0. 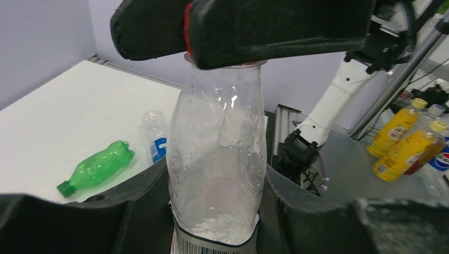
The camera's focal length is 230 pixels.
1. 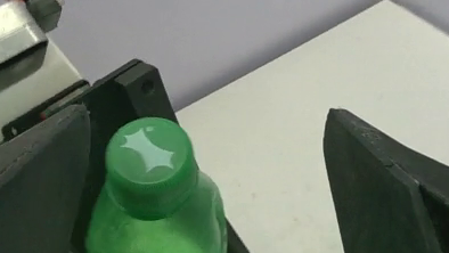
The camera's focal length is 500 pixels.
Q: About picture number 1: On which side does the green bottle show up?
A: left
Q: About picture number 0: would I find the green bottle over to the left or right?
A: left
